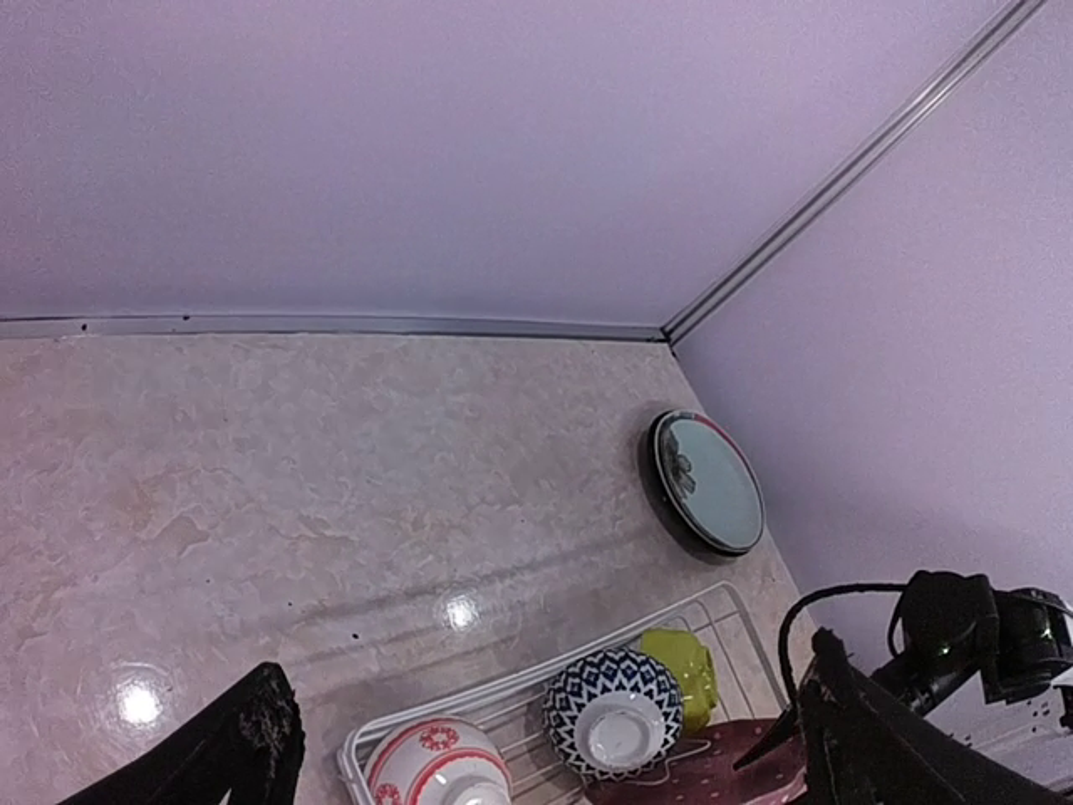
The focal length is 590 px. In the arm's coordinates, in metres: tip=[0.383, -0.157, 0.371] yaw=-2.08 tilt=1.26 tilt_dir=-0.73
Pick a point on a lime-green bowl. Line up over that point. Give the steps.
Lime-green bowl: at (688, 673)
Going straight down, the gripper lands at: (252, 776)
Gap right in the picture ≈ 0.318 m
Gap up in the picture ≈ 0.110 m
Picture right, in the arm's axes = (cos(yaw), sin(yaw)) = (cos(-2.08), sin(-2.08)) = (-0.487, -0.873)
Picture up, in the arm's axes = (-sin(yaw), cos(yaw)) = (0.873, -0.487)
Move = gap right × picture right + gap up × picture up = 0.318 × (-0.487, -0.873) + 0.110 × (0.873, -0.487) = (-0.059, -0.331) m
Target = tip + move = (0.383, -0.157) + (-0.059, -0.331) = (0.324, -0.488) m
Distance to move = √((-0.059)² + (-0.331)²) = 0.336 m
Lined up before moving (within 0.02 m)? 0.336 ≥ 0.02, so no
